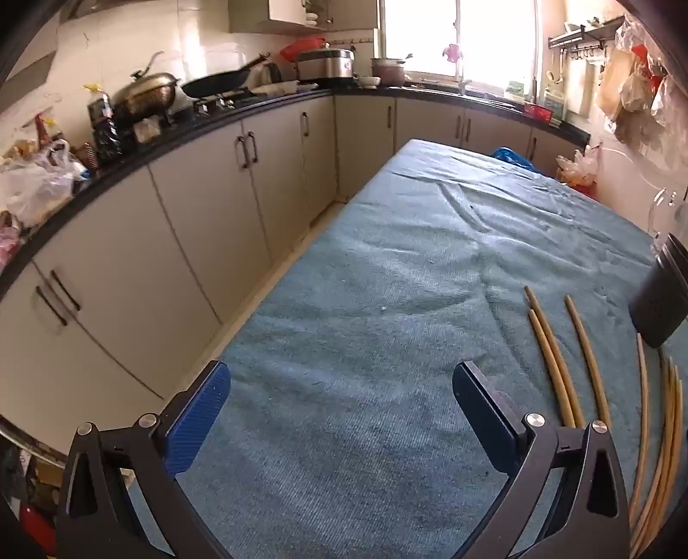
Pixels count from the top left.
**How far into the scene is the spot at (x=156, y=250), counting from the camera? (in cm) Number only.**
60.7

**Give an estimate of the distance between the spot at (x=417, y=447) and the spot at (x=197, y=300). (in cm) Number only.**
84.2

**Quick one: depth of the spot at (x=370, y=164)? (in cm) Number only.**
140.4

**I want to know how far the spot at (x=382, y=266) is from the camera. (in cm) Number only.**
25.7

